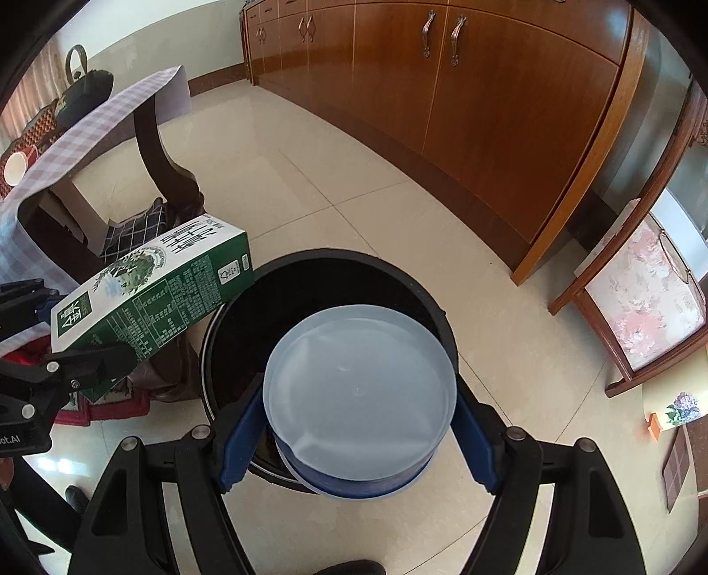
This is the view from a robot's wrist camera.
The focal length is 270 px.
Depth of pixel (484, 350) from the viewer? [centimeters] It's 49.9cm away.
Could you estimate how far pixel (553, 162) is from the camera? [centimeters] About 35.5cm from the camera.
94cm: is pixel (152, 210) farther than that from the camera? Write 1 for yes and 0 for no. 0
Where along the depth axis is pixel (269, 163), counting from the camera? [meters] That's 0.815m.
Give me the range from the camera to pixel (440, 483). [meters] 0.373m or so.
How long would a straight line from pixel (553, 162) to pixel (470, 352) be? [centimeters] Around 41.1cm.
